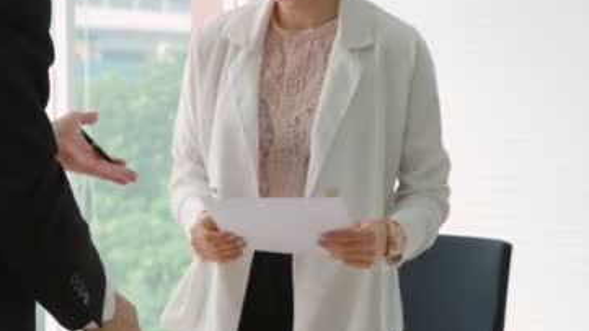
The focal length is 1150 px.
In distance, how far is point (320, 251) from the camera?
6.67 feet

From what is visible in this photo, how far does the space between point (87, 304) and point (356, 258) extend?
2.57 ft

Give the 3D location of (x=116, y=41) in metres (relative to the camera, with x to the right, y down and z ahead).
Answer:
(-0.65, -0.45, 4.15)

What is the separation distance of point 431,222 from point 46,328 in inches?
87.1

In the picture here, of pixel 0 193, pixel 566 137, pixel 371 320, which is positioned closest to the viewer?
pixel 0 193

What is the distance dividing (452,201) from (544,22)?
0.70 metres

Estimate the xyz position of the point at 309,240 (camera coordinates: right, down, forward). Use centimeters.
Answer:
(2, 13, 197)

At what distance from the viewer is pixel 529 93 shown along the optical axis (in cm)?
391

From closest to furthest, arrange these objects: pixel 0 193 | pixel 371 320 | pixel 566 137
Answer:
pixel 0 193, pixel 371 320, pixel 566 137

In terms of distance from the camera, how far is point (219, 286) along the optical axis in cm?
212

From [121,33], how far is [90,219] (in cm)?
69

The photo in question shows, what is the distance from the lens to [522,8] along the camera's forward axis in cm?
390

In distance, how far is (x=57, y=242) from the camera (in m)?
1.24

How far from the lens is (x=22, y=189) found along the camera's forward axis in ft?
3.90

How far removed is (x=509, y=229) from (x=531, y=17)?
72 cm

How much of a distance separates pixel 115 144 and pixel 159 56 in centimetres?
40

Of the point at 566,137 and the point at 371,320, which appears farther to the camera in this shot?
the point at 566,137

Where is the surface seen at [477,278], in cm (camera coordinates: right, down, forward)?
(39, 24, 246)

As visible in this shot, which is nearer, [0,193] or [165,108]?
[0,193]

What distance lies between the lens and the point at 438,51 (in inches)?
161

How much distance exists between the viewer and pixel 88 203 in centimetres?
412

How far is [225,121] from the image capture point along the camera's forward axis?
7.10ft

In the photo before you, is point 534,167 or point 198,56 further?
point 534,167
